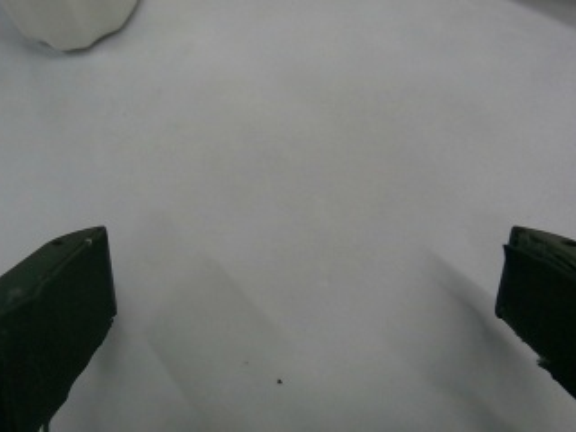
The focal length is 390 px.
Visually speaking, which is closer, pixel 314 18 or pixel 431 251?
pixel 431 251

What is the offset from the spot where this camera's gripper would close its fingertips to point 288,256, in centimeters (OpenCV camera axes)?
(-0.3, 0.5, 0.0)

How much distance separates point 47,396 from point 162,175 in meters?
0.077

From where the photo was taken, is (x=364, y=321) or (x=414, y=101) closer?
(x=364, y=321)

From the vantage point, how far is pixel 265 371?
0.325 ft

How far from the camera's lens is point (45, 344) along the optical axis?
2.43 inches

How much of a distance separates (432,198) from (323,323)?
2.01 inches

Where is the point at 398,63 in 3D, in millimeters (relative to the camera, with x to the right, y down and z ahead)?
(41, -56, 146)

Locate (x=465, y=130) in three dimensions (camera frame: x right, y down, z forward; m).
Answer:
(0.059, -0.028, 0.133)

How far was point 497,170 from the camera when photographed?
0.412 feet

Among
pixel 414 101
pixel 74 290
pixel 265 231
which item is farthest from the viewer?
pixel 414 101

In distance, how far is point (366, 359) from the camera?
100mm

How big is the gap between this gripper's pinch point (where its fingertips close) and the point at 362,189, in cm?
2.6

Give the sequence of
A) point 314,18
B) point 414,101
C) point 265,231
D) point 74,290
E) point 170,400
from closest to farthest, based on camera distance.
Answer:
point 74,290, point 170,400, point 265,231, point 414,101, point 314,18

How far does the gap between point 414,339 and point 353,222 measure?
0.036 m

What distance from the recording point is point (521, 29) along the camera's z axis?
15.4cm

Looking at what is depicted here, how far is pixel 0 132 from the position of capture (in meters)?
0.134

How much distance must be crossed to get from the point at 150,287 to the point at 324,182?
0.061 meters

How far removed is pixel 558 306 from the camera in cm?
7.2

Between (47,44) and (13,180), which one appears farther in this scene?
(47,44)

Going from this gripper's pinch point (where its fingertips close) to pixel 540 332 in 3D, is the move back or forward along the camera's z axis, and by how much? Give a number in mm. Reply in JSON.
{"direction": "back", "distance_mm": 36}

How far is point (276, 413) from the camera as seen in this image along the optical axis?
9.5cm

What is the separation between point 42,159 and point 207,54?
0.071 metres

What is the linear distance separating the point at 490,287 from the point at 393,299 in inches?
1.06

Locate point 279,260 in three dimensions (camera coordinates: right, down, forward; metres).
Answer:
(-0.002, 0.013, 0.112)

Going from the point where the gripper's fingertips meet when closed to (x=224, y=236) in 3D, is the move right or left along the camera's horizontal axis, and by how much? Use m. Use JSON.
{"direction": "left", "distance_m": 0.022}

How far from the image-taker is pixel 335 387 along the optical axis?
0.319ft
